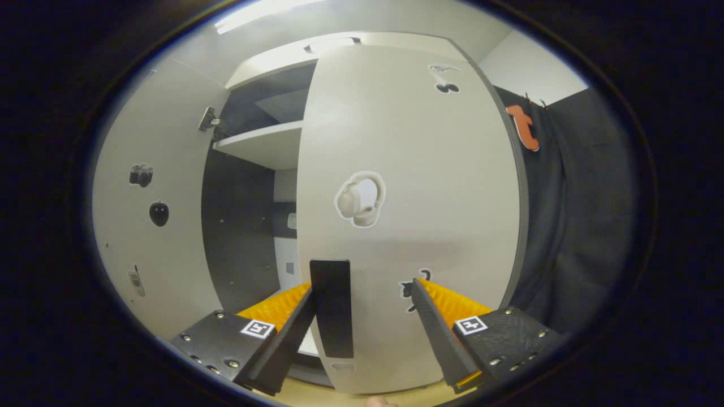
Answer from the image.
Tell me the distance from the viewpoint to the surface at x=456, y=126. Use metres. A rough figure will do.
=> 0.16 m
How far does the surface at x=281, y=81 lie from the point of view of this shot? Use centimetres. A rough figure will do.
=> 25 cm
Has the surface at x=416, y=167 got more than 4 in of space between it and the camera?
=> Yes
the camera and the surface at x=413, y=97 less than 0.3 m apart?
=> Yes
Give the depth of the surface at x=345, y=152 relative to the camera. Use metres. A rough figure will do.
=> 0.16 m
